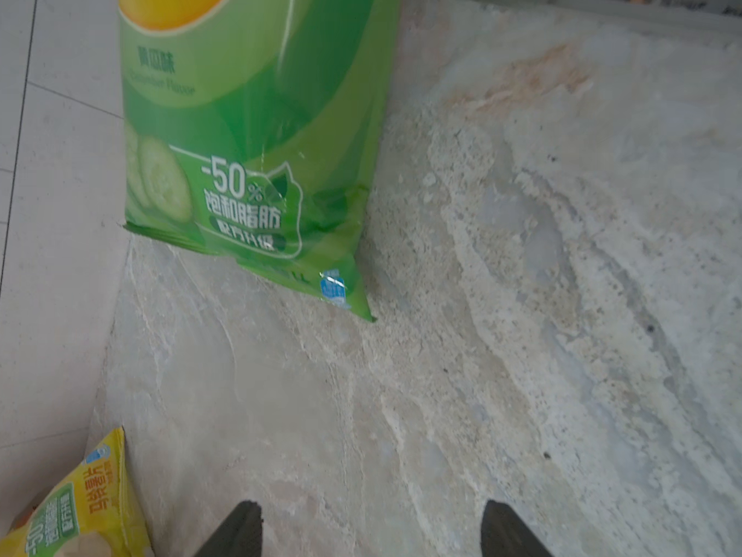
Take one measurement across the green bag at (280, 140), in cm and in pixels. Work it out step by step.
Actual size ≈ 11.2 cm
Edges: (126, 140), (378, 140)
Apparent size = 378 - 126 = 252 px
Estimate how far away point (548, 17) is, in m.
0.142
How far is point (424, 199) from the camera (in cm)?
17.1
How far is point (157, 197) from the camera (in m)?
0.171
